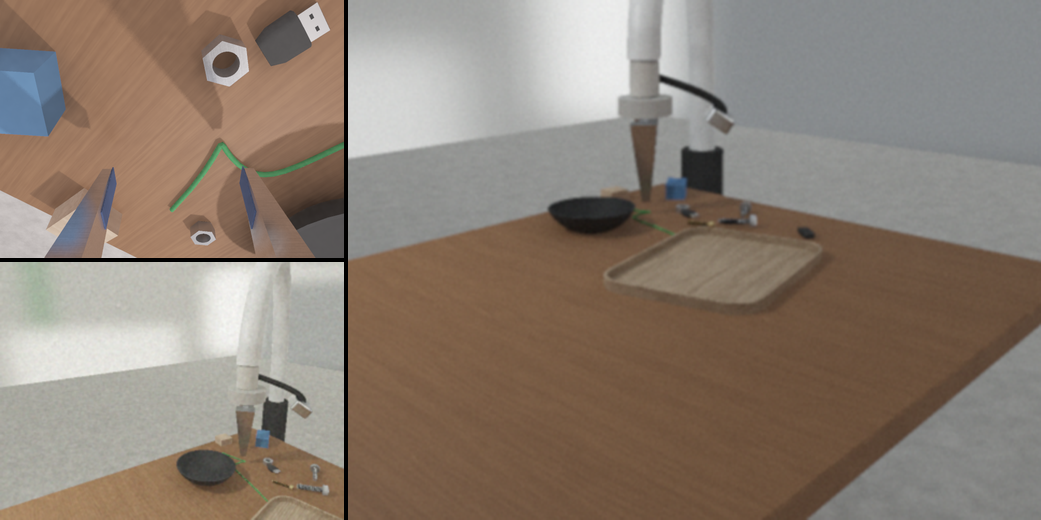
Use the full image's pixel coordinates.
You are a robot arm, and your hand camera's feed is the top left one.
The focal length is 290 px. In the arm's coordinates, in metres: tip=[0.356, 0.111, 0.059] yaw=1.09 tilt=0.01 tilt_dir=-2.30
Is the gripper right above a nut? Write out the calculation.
Nut: pixel (231, 71)
Going straight down, the gripper lands at: (177, 149)
Gap right in the image ≈ 0.025 m
Gap up in the image ≈ 0.051 m
Image right, in the arm's axes = (cos(yaw), sin(yaw)) = (cos(1.09), sin(1.09)) = (0.462, 0.887)
Image up, in the arm's axes = (-sin(yaw), cos(yaw)) = (-0.887, 0.462)
Move = gap right * image right + gap up * image up = 0.025 * (0.462, 0.887) + 0.051 * (-0.887, 0.462) = (-0.034, 0.046) m
Target = tip + move = (0.356, 0.111) + (-0.034, 0.046) = (0.322, 0.157) m
Length of the move = sqrt((-0.034)^2 + 0.046^2) = 0.057 m
Lined up (within 0.02 m)? 0.057 >= 0.02, so no
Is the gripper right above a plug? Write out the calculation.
Plug: pixel (292, 34)
Going straight down, the gripper lands at: (177, 149)
Gap right in the image ≈ 0.048 m
Gap up in the image ≈ 0.069 m
Image right, in the arm's axes = (cos(yaw), sin(yaw)) = (cos(1.09), sin(1.09)) = (0.462, 0.887)
Image up, in the arm's axes = (-sin(yaw), cos(yaw)) = (-0.887, 0.462)
Move = gap right * image right + gap up * image up = 0.048 * (0.462, 0.887) + 0.069 * (-0.887, 0.462) = (-0.039, 0.074) m
Target = tip + move = (0.356, 0.111) + (-0.039, 0.074) = (0.317, 0.185) m
Length of the move = sqrt((-0.039)^2 + 0.074^2) = 0.084 m
Lined up (within 0.02 m)? 0.084 >= 0.02, so no
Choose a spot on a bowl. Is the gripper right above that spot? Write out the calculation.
Bowl: pixel (325, 233)
Going straight down, the gripper lands at: (177, 149)
Gap right in the image ≈ 0.106 m
Gap up in the image ≈ -0.073 m
Image right, in the arm's axes = (cos(yaw), sin(yaw)) = (cos(1.09), sin(1.09)) = (0.462, 0.887)
Image up, in the arm's axes = (-sin(yaw), cos(yaw)) = (-0.887, 0.462)
Move = gap right * image right + gap up * image up = 0.106 * (0.462, 0.887) + (-0.073) * (-0.887, 0.462) = (0.114, 0.060) m
Target = tip + move = (0.356, 0.111) + (0.114, 0.060) = (0.470, 0.171) m
Length of the move = sqrt(0.114^2 + 0.060^2) = 0.129 m
Lined up (within 0.02 m)? 0.129 >= 0.02, so no
